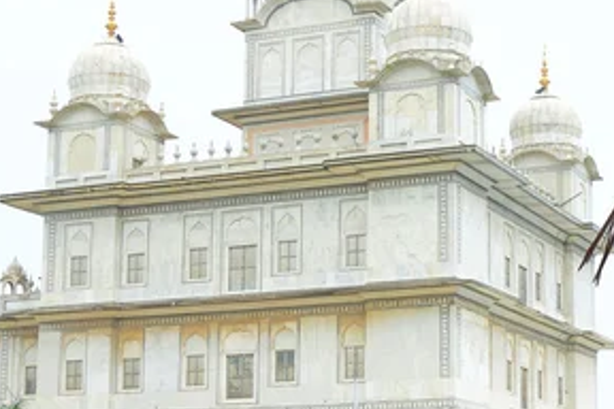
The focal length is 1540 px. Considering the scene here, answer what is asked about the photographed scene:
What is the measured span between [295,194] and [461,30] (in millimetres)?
5868

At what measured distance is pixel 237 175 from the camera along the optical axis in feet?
128

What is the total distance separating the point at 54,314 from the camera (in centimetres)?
4037

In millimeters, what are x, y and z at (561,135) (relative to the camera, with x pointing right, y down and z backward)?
(7406, -2026, -44585)

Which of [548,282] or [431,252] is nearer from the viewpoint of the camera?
[431,252]

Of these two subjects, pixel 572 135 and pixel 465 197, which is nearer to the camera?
pixel 465 197

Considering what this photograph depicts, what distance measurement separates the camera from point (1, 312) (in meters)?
43.8

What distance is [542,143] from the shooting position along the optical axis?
4437 centimetres

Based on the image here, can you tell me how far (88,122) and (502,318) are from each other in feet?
39.7

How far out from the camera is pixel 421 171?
3643cm

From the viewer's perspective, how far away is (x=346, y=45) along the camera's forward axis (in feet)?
135

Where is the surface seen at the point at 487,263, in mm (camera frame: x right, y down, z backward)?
(4457, 1448, -37994)

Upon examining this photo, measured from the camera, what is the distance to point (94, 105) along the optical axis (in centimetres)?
4123

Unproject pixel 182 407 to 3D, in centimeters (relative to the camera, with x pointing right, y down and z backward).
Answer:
(-313, 512, -3890)

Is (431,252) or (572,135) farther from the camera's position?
(572,135)

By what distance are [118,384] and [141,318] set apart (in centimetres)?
179

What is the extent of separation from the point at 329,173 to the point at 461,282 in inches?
183

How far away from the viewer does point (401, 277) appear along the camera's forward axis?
119 feet

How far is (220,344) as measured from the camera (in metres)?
39.0

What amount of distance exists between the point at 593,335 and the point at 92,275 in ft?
47.9

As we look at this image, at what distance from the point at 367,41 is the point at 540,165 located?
22.1 ft
